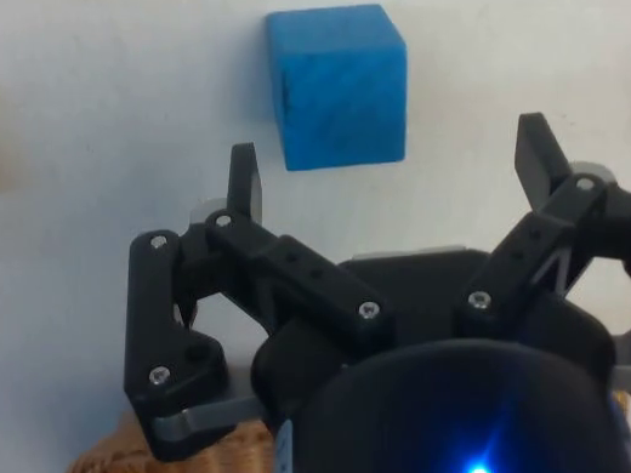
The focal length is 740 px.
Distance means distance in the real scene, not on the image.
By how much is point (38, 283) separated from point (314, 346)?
10.61 inches

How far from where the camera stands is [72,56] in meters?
0.311

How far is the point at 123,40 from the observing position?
30.9 cm

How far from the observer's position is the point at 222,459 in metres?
0.440

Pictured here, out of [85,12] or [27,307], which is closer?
[85,12]

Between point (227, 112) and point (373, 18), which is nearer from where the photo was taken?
point (373, 18)

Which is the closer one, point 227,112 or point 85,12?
point 85,12

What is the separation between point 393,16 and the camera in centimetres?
31.6

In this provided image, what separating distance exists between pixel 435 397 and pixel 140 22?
0.241m

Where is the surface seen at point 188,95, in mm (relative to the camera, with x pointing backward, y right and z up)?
(-325, -56, 62)

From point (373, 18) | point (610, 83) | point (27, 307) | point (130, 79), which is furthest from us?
point (27, 307)

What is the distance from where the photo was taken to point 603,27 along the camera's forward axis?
1.079 ft

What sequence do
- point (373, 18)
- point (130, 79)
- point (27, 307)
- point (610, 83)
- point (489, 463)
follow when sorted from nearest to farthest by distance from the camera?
point (489, 463) → point (373, 18) → point (130, 79) → point (610, 83) → point (27, 307)

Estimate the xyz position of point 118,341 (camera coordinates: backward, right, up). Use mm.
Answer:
(-398, -107, -57)

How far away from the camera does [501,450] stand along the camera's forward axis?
0.343ft

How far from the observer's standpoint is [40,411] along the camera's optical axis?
42.0cm

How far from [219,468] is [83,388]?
0.315 feet

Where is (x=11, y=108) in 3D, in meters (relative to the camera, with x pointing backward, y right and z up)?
(-0.320, -0.132, 0.055)

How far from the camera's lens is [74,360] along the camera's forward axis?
40.2 centimetres

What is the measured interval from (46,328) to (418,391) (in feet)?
1.036

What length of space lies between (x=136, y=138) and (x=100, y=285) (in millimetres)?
87

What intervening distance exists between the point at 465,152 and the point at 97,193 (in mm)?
176

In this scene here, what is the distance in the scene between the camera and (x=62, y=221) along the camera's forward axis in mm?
353
